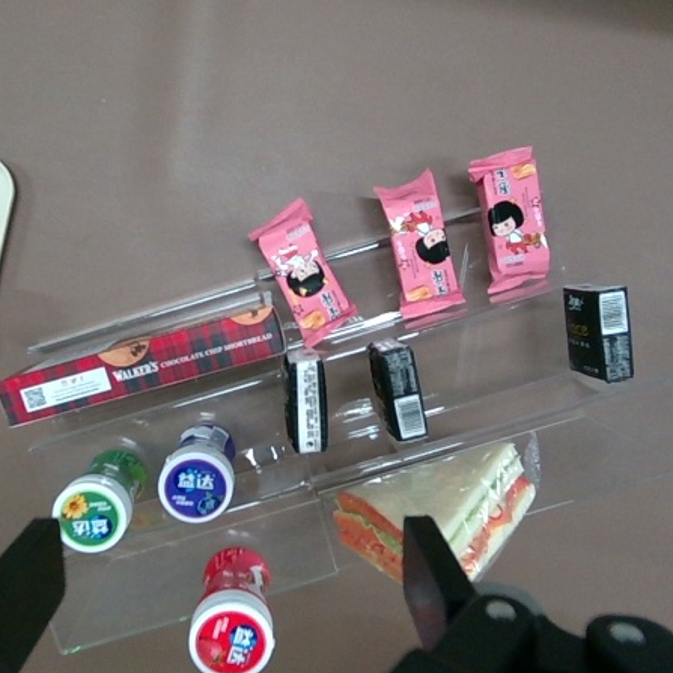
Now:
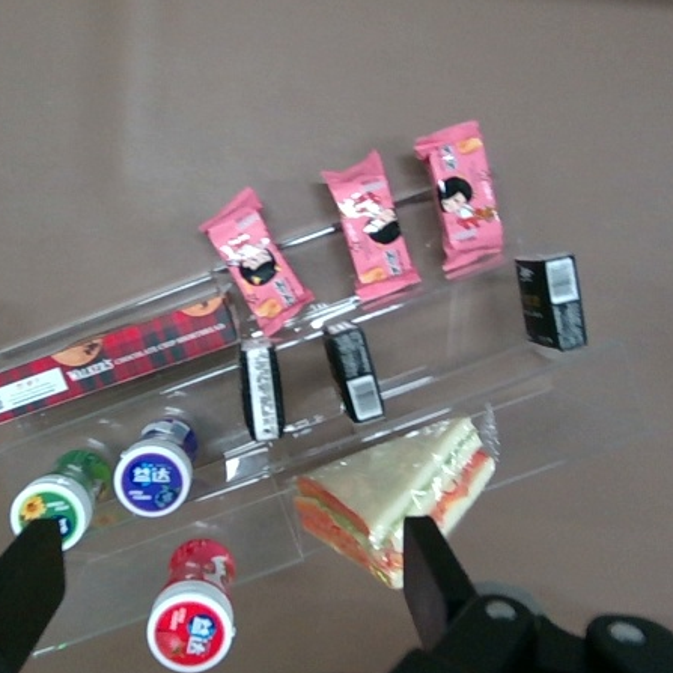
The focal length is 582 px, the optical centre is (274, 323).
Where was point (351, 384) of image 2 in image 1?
[397, 403]
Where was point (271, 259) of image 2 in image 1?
[319, 272]
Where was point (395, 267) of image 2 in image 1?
[441, 287]
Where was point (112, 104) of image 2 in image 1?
[166, 106]
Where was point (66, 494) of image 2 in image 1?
[109, 495]
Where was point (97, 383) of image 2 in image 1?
[141, 384]
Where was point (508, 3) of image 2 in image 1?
[566, 31]
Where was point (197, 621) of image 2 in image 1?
[240, 631]
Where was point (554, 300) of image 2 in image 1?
[604, 331]
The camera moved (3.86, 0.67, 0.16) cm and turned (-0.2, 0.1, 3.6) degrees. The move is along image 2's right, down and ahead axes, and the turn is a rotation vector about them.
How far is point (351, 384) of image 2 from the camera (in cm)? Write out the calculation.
Match in image 1: (397, 403)
Lens distortion: small
Corrected for the turn = (397, 403) rotated by (0.2, -0.1, -3.6) degrees = (401, 393)
Shift in x = 401 - 351 = 50 px
Pixels from centre = 401 - 274 = 127 px
Depth = (focal length * move right - pixels from centre * move ahead) / shift = (582 * 3.86 - 127 * 0.16) / 50 = (2246.52 - 20.32) / 50 = 2226.2 / 50 = 44.5 cm
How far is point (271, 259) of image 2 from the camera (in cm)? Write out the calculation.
Match in image 1: (319, 272)
Lens distortion: small
Corrected for the turn = (319, 272) rotated by (0.2, -0.1, -3.6) degrees = (315, 267)
Shift in x = 315 - 271 = 44 px
Pixels from centre = 315 - 274 = 41 px
Depth = (focal length * move right - pixels from centre * move ahead) / shift = (582 * 3.86 - 41 * 0.16) / 44 = (2246.52 - 6.56) / 44 = 2239.96 / 44 = 50.9 cm
